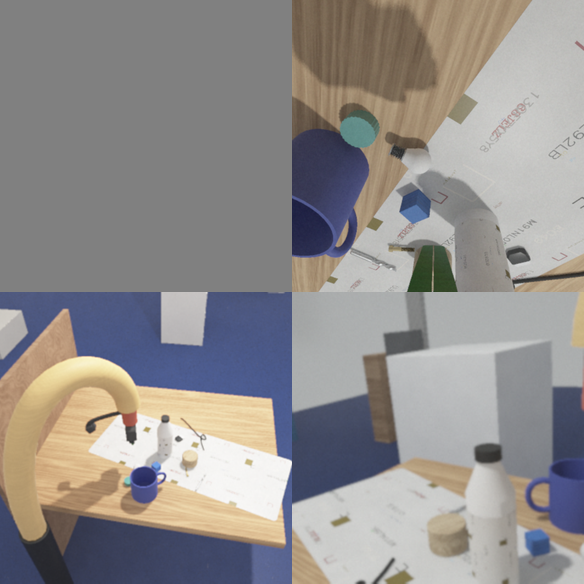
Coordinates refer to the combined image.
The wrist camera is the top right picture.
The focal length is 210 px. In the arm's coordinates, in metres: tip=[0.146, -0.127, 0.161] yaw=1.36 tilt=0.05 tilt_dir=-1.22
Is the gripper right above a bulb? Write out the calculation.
Bulb: at (412, 158)
Where the gripper would land: (440, 147)
Offset right in the image ~ -0.025 m
Offset up in the image ~ 0.000 m
Image right, in the arm's axes = (cos(yaw), sin(yaw)) = (cos(1.36), sin(1.36)) = (0.209, 0.978)
Image up, in the arm's axes = (-sin(yaw), cos(yaw)) = (-0.978, 0.209)
Move = offset right * image right + offset up * image up = -0.025 * (0.209, 0.978) + 0.000 * (-0.978, 0.209) = (-0.005, -0.024) m
Target = tip + move = (0.146, -0.127) + (-0.005, -0.024) = (0.141, -0.151) m
Distance to move = sqrt((-0.005)**2 + (-0.024)**2) = 0.025 m
Lined up (within 0.02 m)? 0.025 >= 0.02, so no
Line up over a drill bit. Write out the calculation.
Drill bit: at (371, 259)
Where the gripper would land: (440, 147)
Offset right in the image ~ -0.101 m
Offset up in the image ~ -0.213 m
Image right, in the arm's axes = (cos(yaw), sin(yaw)) = (cos(1.36), sin(1.36)) = (0.209, 0.978)
Image up, in the arm's axes = (-sin(yaw), cos(yaw)) = (-0.978, 0.209)
Move = offset right * image right + offset up * image up = -0.101 * (0.209, 0.978) + (-0.213) * (-0.978, 0.209) = (0.187, -0.143) m
Target = tip + move = (0.146, -0.127) + (0.187, -0.143) = (0.333, -0.270) m
Distance to move = sqrt(0.187**2 + (-0.143)**2) = 0.235 m
Lined up before the move (within 0.02 m)? 0.235 >= 0.02, so no
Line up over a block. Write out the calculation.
Block: at (415, 206)
Where the gripper would land: (440, 147)
Offset right in the image ~ -0.023 m
Offset up in the image ~ -0.062 m
Image right, in the arm's axes = (cos(yaw), sin(yaw)) = (cos(1.36), sin(1.36)) = (0.209, 0.978)
Image up, in the arm's axes = (-sin(yaw), cos(yaw)) = (-0.978, 0.209)
Move = offset right * image right + offset up * image up = -0.023 * (0.209, 0.978) + (-0.062) * (-0.978, 0.209) = (0.056, -0.035) m
Target = tip + move = (0.146, -0.127) + (0.056, -0.035) = (0.202, -0.162) m
Distance to move = sqrt(0.056**2 + (-0.035)**2) = 0.066 m
Lined up before the move (within 0.02 m)? 0.066 >= 0.02, so no
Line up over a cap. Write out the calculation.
Cap: at (359, 128)
Where the gripper would land: (440, 147)
Offset right in the image ~ -0.073 m
Offset up in the image ~ 0.026 m
Image right, in the arm's axes = (cos(yaw), sin(yaw)) = (cos(1.36), sin(1.36)) = (0.209, 0.978)
Image up, in the arm's axes = (-sin(yaw), cos(yaw)) = (-0.978, 0.209)
Move = offset right * image right + offset up * image up = -0.073 * (0.209, 0.978) + 0.026 * (-0.978, 0.209) = (-0.041, -0.066) m
Target = tip + move = (0.146, -0.127) + (-0.041, -0.066) = (0.105, -0.193) m
Distance to move = sqrt((-0.041)**2 + (-0.066)**2) = 0.078 m
Lined up before the move (within 0.02 m)? 0.078 >= 0.02, so no
